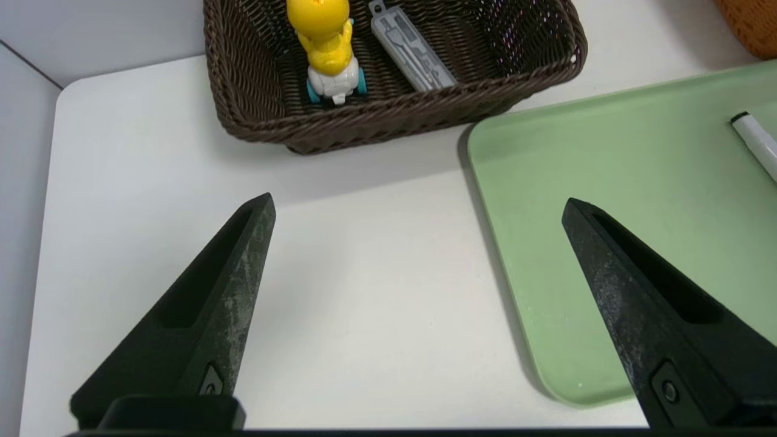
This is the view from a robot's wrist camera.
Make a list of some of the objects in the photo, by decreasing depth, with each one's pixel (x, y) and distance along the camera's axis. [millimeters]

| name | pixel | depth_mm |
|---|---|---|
| dark brown wicker basket | [500, 53] | 405 |
| gray plastic tool | [409, 50] | 389 |
| green tray | [666, 161] | 374 |
| white marker | [759, 142] | 361 |
| yellow toy figure | [323, 28] | 320 |

